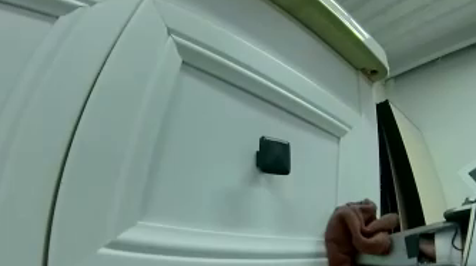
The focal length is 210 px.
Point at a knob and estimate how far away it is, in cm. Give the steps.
Location: (272, 155)
Edge pixels: (272, 138), (272, 174)
Size in the image = 174 − 138 = 36 px
Real size ≈ 2.9 cm
Depth = focal length × real size ÷ size in the image = 210 × 2.9 ÷ 36 = 16.9 cm
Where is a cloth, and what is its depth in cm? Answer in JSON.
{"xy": [354, 243], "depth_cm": 17.9}
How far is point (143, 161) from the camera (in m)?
0.13
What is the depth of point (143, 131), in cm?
12.8
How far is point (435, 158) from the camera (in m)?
2.02
